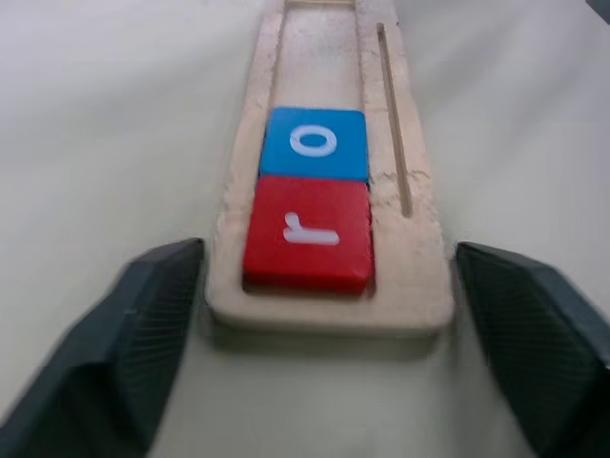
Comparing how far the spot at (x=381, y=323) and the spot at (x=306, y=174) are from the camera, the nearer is the spot at (x=381, y=323).
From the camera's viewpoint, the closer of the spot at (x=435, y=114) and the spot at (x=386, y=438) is the spot at (x=386, y=438).
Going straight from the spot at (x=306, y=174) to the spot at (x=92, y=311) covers 5.8 cm.
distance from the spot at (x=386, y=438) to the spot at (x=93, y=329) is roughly 5.9 cm
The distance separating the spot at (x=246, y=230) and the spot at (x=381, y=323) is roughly 3.9 cm.
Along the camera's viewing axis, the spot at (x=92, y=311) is 6.7 cm out.
